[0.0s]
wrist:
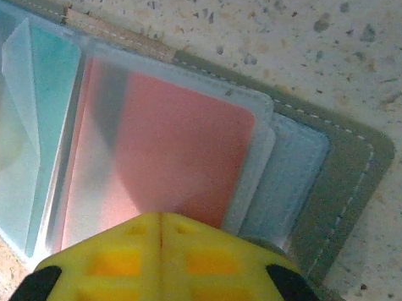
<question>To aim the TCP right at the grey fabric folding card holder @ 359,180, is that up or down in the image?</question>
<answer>Up, in the camera frame.</answer>
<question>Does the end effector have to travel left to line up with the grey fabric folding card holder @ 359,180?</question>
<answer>No</answer>
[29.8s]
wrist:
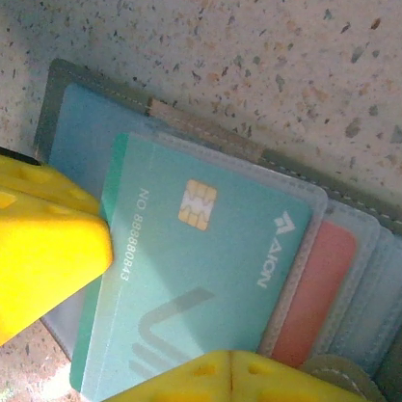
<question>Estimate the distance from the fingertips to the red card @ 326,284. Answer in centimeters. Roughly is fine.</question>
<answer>3 cm.</answer>
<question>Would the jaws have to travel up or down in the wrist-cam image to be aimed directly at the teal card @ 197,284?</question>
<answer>I'd say up.</answer>
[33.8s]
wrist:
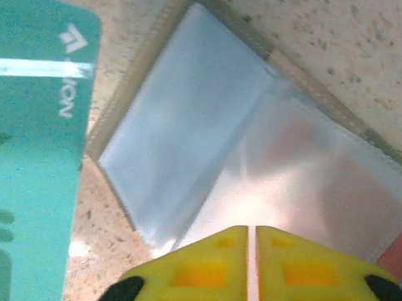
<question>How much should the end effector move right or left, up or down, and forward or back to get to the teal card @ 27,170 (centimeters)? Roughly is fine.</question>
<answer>Shift 5 cm to the left, 3 cm up and 1 cm back.</answer>
